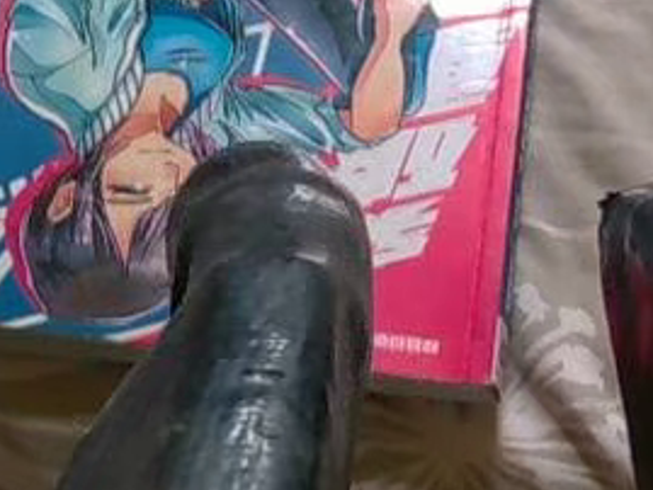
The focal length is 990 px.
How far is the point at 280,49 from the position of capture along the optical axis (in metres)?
0.276

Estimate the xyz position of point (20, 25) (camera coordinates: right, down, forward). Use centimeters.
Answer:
(-8.4, -6.1, 27.8)

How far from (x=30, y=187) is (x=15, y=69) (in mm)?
38

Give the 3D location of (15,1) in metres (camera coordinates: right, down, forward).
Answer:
(-0.086, -0.068, 0.281)

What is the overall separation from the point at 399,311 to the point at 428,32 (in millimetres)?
88

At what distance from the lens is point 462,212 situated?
0.814ft

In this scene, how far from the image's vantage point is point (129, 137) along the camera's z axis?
264 millimetres

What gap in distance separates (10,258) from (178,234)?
16.6cm

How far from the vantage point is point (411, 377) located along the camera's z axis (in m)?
0.227

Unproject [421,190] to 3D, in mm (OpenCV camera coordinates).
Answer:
(24, -14, 253)

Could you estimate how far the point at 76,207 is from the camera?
25.4cm

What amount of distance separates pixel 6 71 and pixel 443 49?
0.388 feet

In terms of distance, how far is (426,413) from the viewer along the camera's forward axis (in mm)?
237

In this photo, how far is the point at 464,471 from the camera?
233 millimetres

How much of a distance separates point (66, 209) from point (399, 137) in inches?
3.41

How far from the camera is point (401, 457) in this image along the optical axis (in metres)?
0.235

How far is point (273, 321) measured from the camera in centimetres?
6.9

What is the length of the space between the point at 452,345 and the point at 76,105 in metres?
0.120
